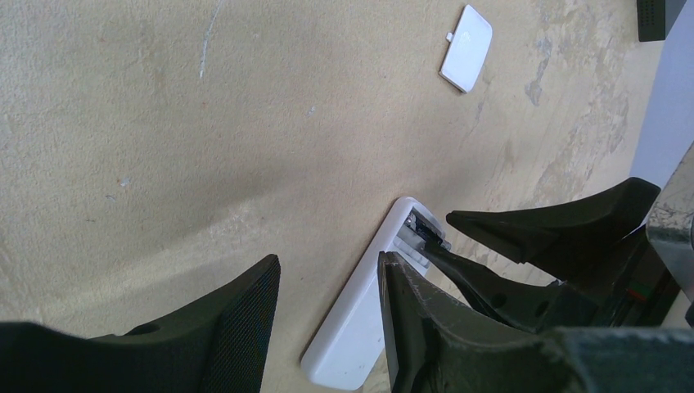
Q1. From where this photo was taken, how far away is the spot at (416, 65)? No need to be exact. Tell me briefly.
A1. 9 inches, roughly.

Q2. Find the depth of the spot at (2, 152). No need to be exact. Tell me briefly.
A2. Estimated at 5 inches.

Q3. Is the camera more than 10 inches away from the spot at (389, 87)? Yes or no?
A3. no

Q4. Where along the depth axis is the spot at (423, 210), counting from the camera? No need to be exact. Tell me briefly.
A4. Depth: 9 inches.

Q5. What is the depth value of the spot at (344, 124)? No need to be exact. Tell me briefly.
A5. The spot at (344, 124) sits about 8 inches away.

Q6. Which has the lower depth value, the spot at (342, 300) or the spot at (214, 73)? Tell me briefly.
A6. The nearer one is the spot at (214, 73).

